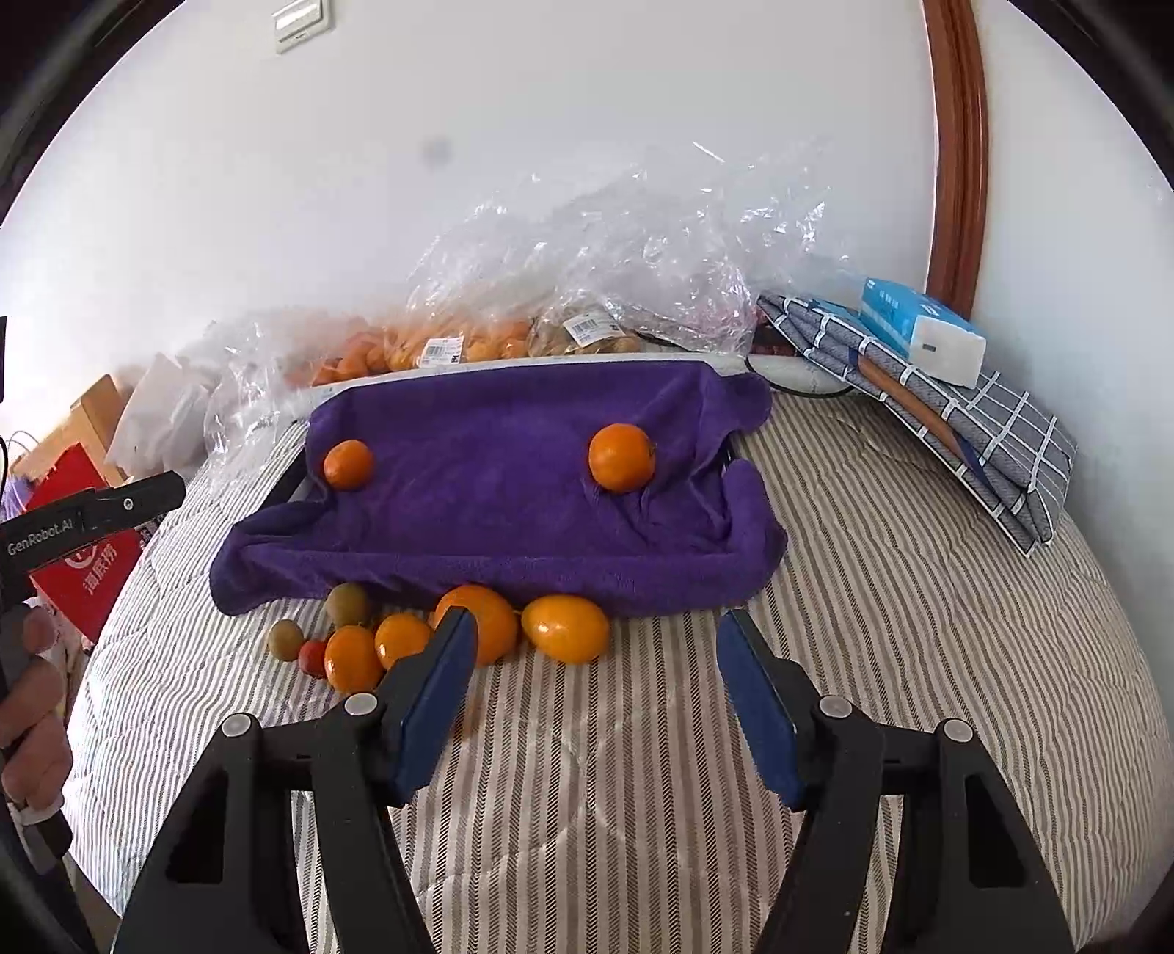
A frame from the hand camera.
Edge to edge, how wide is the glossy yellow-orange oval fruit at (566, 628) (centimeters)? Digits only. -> 4.1
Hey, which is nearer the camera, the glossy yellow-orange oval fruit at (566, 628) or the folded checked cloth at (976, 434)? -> glossy yellow-orange oval fruit
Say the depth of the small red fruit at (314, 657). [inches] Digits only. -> 7.7
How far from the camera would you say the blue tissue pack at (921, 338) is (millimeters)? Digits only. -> 305
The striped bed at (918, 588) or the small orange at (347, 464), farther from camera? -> small orange
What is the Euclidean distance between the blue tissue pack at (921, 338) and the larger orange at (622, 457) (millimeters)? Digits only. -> 300
